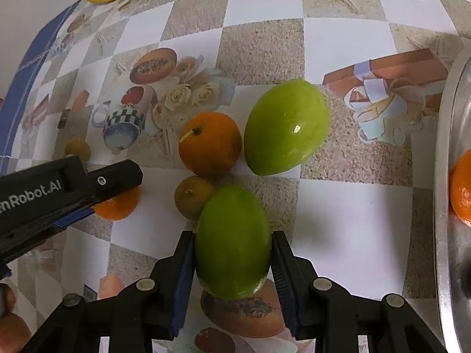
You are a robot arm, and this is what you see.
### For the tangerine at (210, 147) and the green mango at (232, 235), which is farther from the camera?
Farther: the tangerine

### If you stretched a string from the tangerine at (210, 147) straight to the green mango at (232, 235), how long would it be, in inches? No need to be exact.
~2 inches

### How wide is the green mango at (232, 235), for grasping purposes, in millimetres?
Probably around 35 millimetres.

